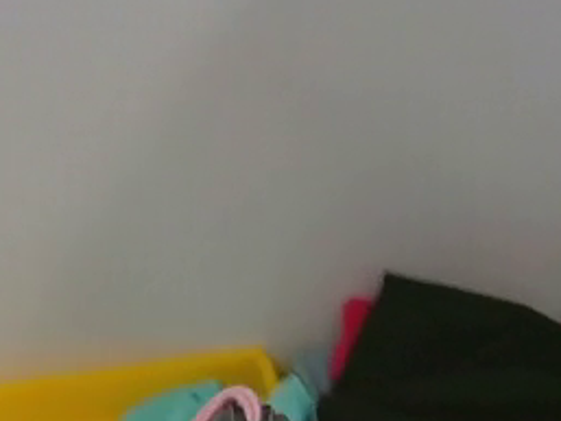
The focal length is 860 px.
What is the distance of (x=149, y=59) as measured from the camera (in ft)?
2.087

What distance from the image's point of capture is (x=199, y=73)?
64.7 cm

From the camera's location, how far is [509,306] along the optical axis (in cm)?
70.2

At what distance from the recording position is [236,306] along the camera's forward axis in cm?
78.3

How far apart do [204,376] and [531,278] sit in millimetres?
323

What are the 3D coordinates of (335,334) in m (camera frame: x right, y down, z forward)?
(0.053, 0.122, 0.822)

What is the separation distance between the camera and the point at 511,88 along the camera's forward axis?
691 millimetres

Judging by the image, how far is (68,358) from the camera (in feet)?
2.593

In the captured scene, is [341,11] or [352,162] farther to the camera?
[352,162]

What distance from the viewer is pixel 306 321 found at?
0.805 metres

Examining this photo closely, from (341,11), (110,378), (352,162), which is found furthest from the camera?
(110,378)

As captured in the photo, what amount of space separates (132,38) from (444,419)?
0.362 meters

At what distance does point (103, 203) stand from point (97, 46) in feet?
0.443

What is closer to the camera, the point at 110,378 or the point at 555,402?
the point at 555,402

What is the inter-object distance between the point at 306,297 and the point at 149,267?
0.489 ft

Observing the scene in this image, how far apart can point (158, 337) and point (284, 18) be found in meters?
0.322

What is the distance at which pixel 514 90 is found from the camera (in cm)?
69.3

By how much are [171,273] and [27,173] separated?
0.153m

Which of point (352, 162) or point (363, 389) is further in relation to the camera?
point (352, 162)

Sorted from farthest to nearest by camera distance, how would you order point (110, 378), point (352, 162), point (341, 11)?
point (110, 378)
point (352, 162)
point (341, 11)

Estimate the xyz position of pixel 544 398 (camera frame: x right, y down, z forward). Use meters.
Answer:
(0.201, 0.143, 0.640)

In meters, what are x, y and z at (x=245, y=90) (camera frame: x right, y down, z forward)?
(-0.027, -0.089, 0.661)

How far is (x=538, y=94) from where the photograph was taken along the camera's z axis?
699mm
